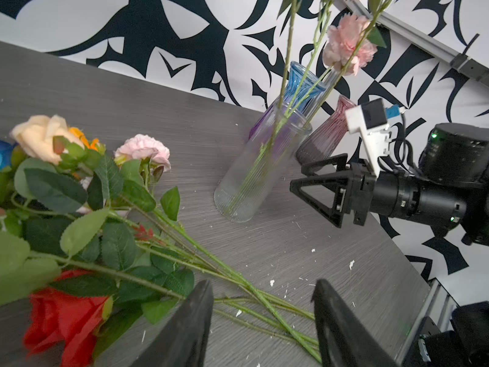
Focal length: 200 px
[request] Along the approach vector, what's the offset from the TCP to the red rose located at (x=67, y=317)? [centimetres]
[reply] 3.6 cm.
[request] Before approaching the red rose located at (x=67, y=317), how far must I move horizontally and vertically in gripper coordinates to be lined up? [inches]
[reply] 5.8 in left and 2.9 in down.
